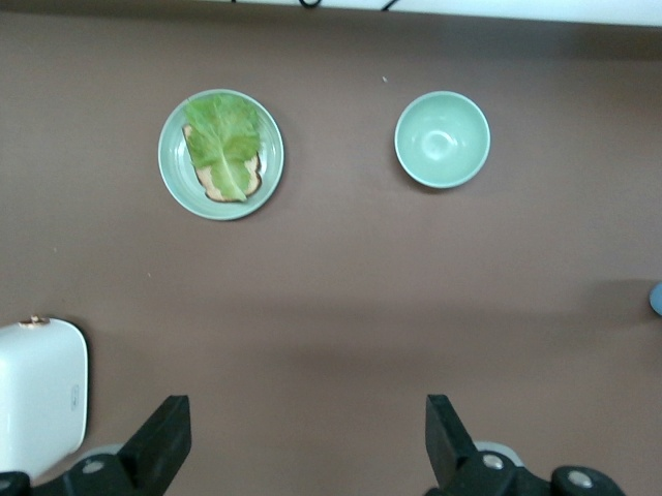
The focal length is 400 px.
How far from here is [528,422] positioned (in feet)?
2.101

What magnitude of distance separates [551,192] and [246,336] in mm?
535

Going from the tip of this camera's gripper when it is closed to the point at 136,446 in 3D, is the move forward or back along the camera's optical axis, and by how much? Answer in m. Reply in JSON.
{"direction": "back", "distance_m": 0.049}

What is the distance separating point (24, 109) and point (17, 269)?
0.883 ft

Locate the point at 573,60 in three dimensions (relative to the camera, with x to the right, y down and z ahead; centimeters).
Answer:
(36.2, -29.1, 60.0)

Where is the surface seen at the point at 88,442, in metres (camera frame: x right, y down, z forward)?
(-0.429, 0.332, 0.693)

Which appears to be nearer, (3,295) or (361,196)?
(361,196)

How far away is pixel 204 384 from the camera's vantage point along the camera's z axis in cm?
67.1

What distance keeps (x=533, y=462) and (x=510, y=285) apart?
0.960 ft

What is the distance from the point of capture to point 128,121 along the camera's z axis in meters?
0.649

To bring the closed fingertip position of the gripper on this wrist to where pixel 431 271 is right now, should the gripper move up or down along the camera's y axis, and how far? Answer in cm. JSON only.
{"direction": "up", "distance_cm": 3.3}

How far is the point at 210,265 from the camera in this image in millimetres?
657

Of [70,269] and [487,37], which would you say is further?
[70,269]

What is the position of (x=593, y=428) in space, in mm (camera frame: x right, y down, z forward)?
(414, 281, 635)

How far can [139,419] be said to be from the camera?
68.4 cm

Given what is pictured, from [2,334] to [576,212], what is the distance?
89.4 centimetres

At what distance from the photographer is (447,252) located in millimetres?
631

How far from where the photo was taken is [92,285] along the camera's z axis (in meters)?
0.673

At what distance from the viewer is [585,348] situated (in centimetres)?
62.7

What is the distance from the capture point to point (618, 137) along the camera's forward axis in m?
0.603

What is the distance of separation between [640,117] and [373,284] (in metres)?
0.476

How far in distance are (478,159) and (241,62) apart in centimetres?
39.7

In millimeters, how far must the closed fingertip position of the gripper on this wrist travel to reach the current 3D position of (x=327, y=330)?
491

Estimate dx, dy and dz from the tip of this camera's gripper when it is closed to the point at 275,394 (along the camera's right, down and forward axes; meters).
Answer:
(-0.087, 0.173, 0.500)

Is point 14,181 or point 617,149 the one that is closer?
point 617,149
